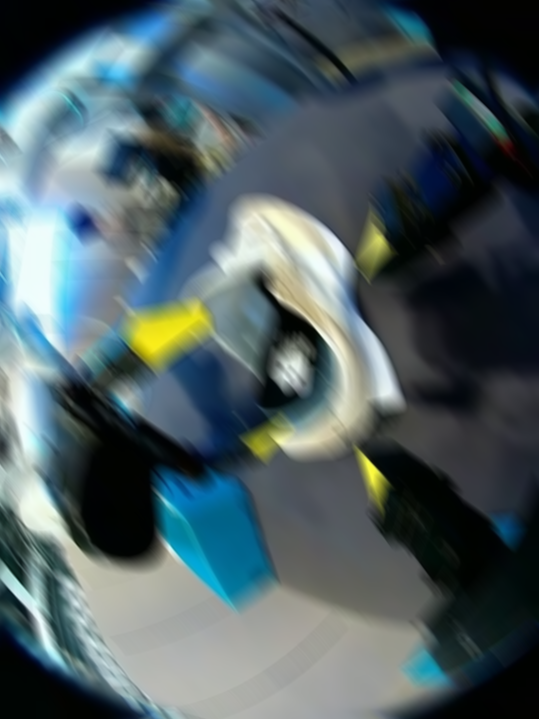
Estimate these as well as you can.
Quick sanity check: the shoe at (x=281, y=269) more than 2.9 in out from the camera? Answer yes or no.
Yes
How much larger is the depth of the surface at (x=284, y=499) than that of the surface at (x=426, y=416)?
Approximately 5.8 in
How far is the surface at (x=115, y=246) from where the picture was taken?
Approximately 60.0 in
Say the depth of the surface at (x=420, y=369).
Approximately 7.6 in
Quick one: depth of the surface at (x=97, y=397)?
Approximately 4.5 in
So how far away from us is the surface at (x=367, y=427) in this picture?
Approximately 9.3 in
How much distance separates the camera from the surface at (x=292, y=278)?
Approximately 6.3 in
